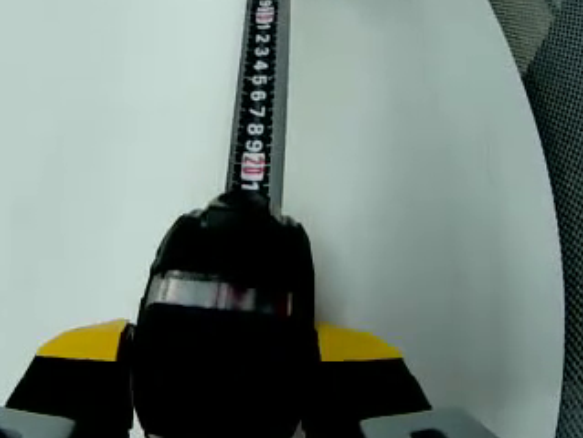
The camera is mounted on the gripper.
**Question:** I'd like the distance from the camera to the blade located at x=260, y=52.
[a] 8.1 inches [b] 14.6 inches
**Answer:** a

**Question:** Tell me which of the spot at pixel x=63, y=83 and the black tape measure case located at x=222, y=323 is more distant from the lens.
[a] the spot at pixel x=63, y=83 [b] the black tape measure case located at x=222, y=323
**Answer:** a

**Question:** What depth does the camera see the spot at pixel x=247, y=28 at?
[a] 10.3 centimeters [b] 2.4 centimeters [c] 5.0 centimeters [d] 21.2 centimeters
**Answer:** d

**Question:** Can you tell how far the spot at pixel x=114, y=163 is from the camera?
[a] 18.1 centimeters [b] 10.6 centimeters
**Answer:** a

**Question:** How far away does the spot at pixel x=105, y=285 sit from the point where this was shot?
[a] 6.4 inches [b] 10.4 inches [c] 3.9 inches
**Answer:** a

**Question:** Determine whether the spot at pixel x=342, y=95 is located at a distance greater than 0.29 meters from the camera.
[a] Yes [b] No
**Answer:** b

